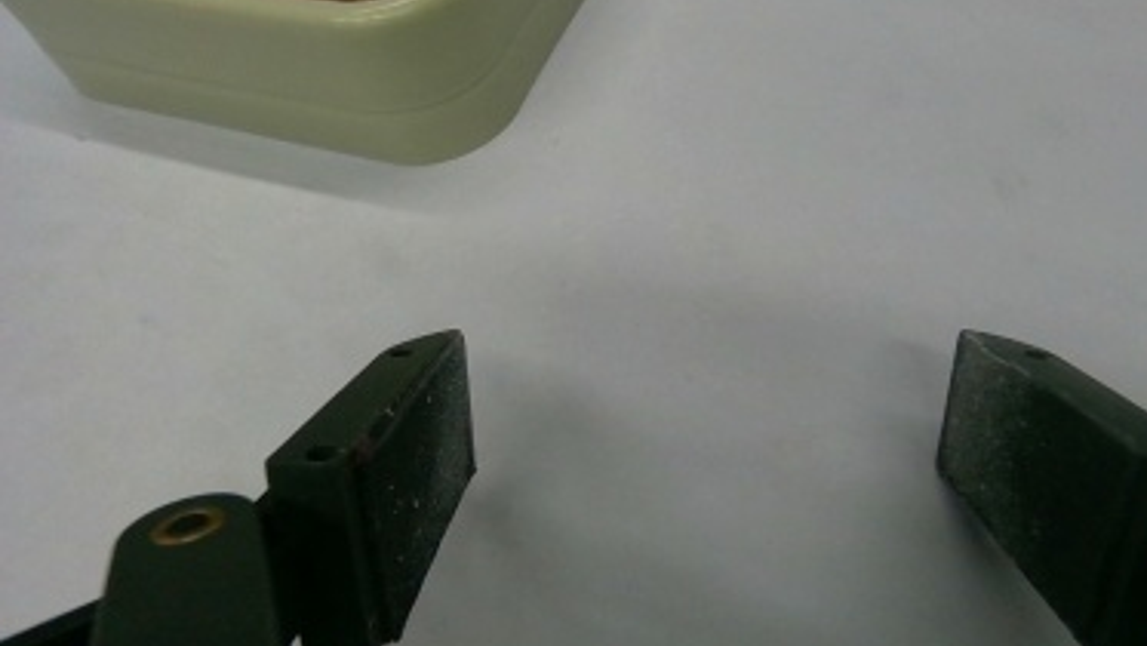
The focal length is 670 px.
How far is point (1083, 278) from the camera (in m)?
0.119
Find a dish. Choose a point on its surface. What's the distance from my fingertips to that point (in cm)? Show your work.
Where the fingertips would meet: pixel (703, 386), depth ≈ 11.2 cm
Dish: pixel (305, 72), depth ≈ 12.9 cm
Ahead = object depth - fingertip depth = 12.9 - 11.2 = 1.7 cm
Right of the fingertips ≈ -7.6 cm
Down from the fingertips ≈ -6.0 cm
Straight-line distance = √(ahead² + right² + down²) = √(1.7² + (-7.6)² + (-6.0)²) = 9.8 cm
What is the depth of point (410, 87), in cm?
12.8
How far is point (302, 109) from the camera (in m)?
0.138
